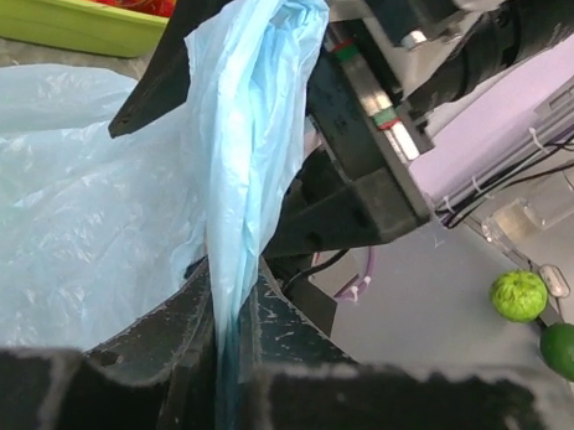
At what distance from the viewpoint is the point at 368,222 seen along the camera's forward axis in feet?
0.532

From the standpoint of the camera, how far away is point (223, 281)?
0.344 feet

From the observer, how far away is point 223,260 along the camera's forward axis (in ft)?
0.340

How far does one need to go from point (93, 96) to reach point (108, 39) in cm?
27.0

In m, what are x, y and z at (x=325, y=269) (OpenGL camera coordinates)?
(0.042, -0.060, -0.604)

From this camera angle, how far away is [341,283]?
24.38 inches

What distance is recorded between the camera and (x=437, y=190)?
869mm

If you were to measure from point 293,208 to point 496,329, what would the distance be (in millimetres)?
658

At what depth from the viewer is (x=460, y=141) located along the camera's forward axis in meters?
0.820

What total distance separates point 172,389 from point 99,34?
0.564 meters

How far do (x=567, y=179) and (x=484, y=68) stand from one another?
0.696 m

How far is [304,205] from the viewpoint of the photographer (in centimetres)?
19.1

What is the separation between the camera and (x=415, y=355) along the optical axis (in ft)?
2.052

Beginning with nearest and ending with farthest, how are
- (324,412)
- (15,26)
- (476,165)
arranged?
(324,412) < (15,26) < (476,165)

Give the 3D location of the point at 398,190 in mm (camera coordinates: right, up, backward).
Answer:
(33, 7, -159)

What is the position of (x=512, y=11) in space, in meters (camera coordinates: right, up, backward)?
(0.080, 0.073, -0.192)

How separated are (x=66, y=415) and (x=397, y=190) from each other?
0.134 m

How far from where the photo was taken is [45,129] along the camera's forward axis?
317 mm

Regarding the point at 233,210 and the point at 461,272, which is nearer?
the point at 233,210

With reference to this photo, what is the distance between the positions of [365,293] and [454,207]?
0.300 meters

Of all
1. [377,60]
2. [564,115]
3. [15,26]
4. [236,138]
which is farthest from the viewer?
[564,115]

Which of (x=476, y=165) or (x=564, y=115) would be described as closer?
(x=564, y=115)
